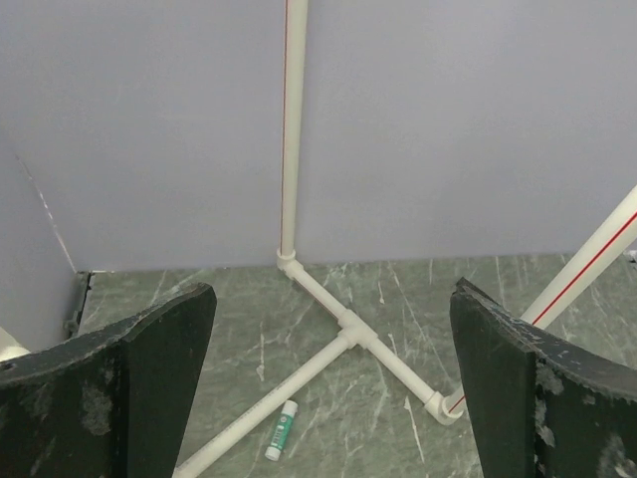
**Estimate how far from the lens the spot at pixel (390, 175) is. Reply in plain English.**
The distance from the camera to the spot at pixel (390, 175) comes out to 69.5 centimeters.

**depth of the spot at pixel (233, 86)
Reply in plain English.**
Looking through the camera, the spot at pixel (233, 86) is about 55.2 centimeters away.

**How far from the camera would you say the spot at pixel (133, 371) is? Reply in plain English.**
Seen from the camera, the spot at pixel (133, 371) lies at a depth of 9.7 centimeters.

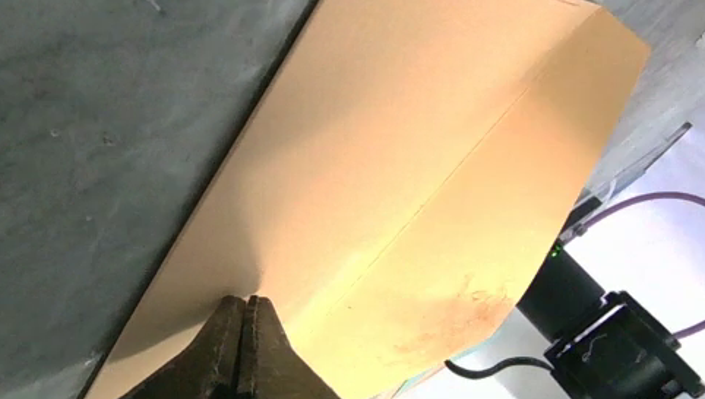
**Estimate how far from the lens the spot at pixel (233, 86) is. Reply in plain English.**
The distance from the camera to the spot at pixel (233, 86) comes out to 8.4 centimeters.

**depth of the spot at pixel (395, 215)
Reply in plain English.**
Looking through the camera, the spot at pixel (395, 215) is about 18.5 centimeters away.

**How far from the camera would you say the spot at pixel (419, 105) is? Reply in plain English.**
Seen from the camera, the spot at pixel (419, 105) lies at a depth of 13.2 centimeters.

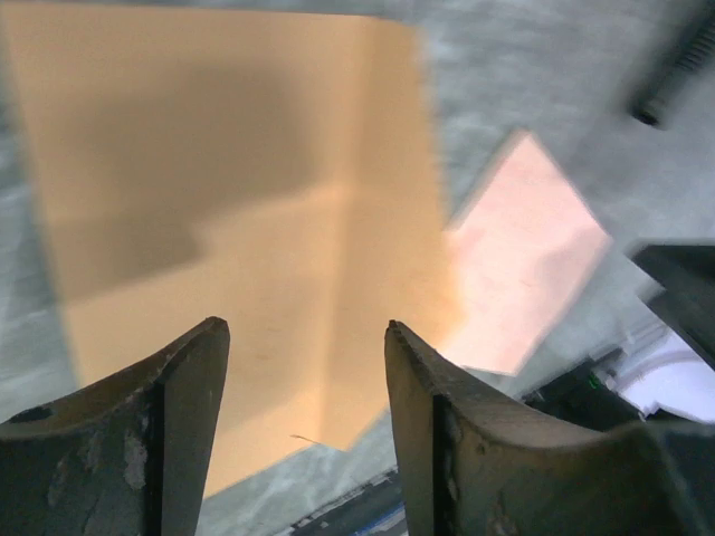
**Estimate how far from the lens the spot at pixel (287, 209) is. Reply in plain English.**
The distance from the camera to the spot at pixel (287, 209) comes out to 18.3 centimeters.

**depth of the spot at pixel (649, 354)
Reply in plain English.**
Looking through the camera, the spot at pixel (649, 354) is about 73.5 centimeters away.

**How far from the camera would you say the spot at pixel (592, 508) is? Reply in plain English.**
Seen from the camera, the spot at pixel (592, 508) lies at a depth of 4.2 centimeters.

